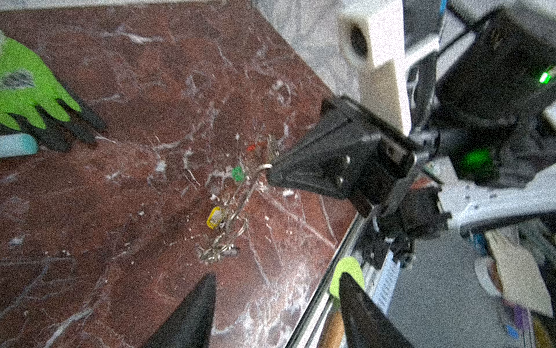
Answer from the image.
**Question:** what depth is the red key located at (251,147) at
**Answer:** 42.9 cm

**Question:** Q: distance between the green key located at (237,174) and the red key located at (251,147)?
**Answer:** 7.3 cm

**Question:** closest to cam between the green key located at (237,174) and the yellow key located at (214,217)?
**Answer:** the yellow key

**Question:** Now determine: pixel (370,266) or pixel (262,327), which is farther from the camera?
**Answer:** pixel (370,266)

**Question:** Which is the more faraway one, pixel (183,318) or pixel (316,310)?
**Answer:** pixel (316,310)

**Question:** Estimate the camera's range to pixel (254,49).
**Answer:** 58.0 cm

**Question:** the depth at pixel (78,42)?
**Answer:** 36.6 cm

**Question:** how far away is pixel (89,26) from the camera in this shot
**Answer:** 39.0 cm

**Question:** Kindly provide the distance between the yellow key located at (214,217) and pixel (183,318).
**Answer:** 27.7 cm

